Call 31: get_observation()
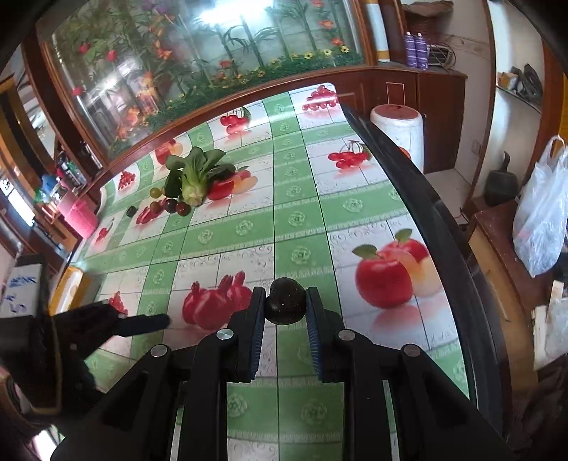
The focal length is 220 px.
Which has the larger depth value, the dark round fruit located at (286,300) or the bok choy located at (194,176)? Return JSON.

{"answer": "bok choy"}

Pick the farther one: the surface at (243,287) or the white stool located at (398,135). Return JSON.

{"answer": "white stool located at (398,135)"}

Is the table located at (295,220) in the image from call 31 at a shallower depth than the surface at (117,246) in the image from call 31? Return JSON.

{"answer": true}

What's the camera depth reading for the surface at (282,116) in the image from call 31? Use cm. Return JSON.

{"answer_cm": 40.7}

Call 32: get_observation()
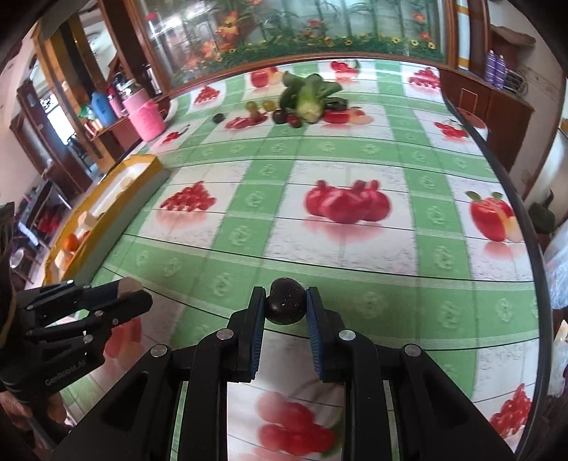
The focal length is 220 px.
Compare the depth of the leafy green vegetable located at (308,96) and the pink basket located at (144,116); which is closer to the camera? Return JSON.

{"answer": "leafy green vegetable"}

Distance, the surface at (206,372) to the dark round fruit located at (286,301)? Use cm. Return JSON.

{"answer_cm": 6.0}

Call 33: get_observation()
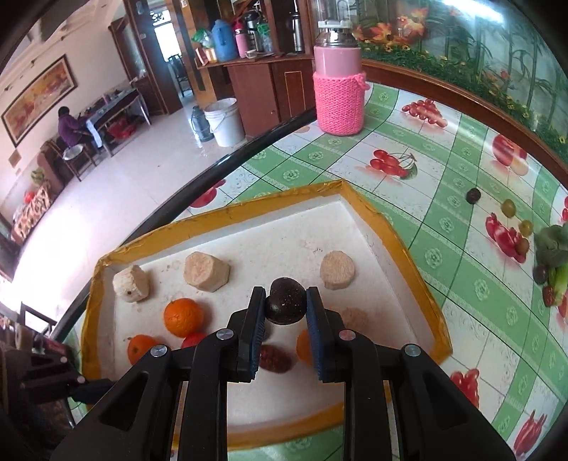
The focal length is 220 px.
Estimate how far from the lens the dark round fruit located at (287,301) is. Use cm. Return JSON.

{"answer_cm": 11.0}

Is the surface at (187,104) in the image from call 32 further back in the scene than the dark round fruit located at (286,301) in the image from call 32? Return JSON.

{"answer": true}

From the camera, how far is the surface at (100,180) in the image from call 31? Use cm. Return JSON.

{"answer_cm": 110.1}

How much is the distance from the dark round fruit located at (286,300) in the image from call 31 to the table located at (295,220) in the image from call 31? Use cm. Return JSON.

{"answer_cm": 15.2}

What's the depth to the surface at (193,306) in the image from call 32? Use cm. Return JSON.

{"answer_cm": 17.5}

